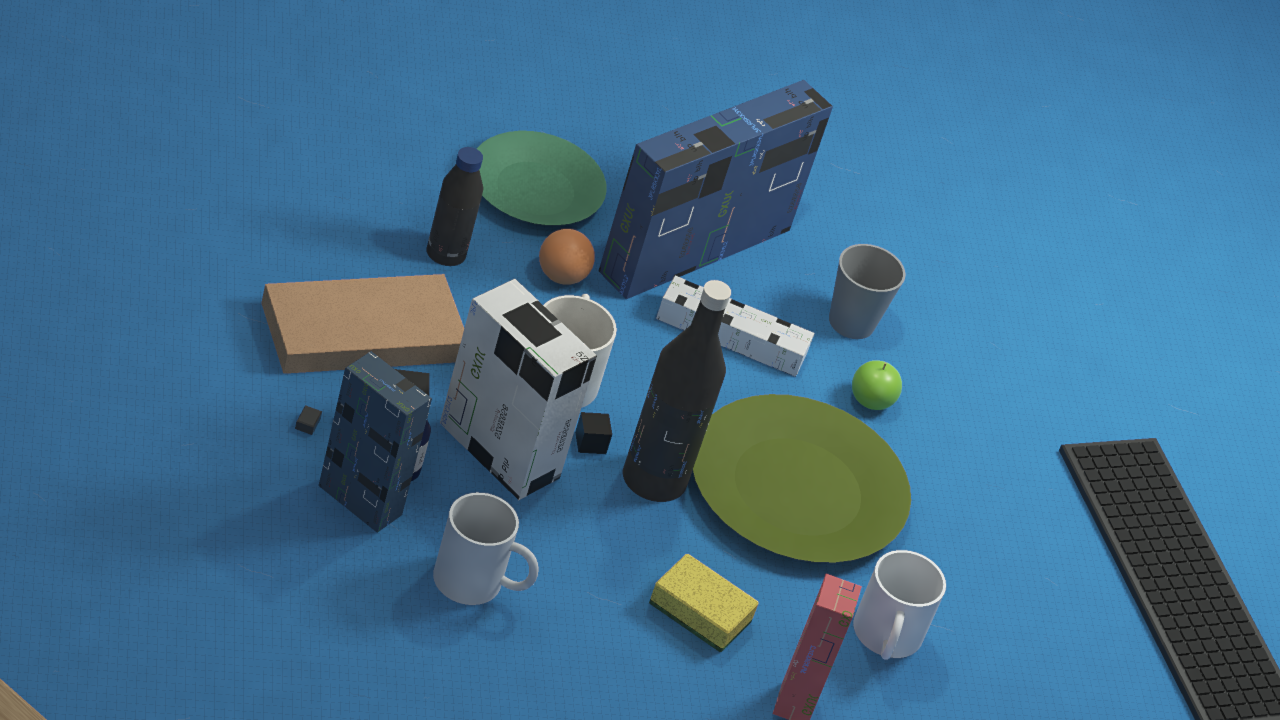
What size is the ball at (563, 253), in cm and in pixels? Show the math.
Physical size: about 6.6 cm
Endpoints: (547, 237), (586, 276)
Apparent size = sqrt((586 - 547)^2 + (276 - 237)^2) = 55 px
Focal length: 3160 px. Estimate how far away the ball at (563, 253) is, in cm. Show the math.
Depth = focal length * physical size / apparent size = 3160 * 6.6 / 55 = 379.2 cm
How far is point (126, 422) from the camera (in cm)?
348.6
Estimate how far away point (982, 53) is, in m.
4.322
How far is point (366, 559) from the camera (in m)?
3.423
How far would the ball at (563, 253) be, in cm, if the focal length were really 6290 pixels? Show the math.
Depth = focal length * physical size / apparent size = 6290 * 6.6 / 55 = 754.8 cm
